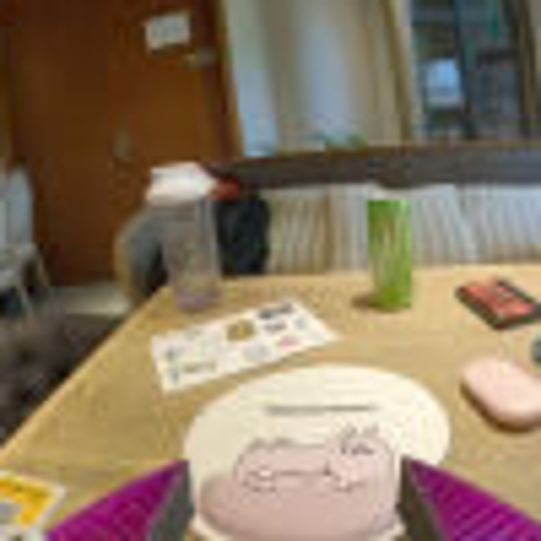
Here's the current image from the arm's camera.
In this photo, does the printed sheet at (240,343) lie less than 1 ft from the point the shot was taken from?
no
What's the range from the camera to the spot at pixel (305,13)? (in feet) A rough figure will do.
about 9 ft
which is nearer, the spot at pixel (229,208) or the spot at pixel (148,45)
the spot at pixel (229,208)
Find a pink mouse and give the pixel.
(505,392)
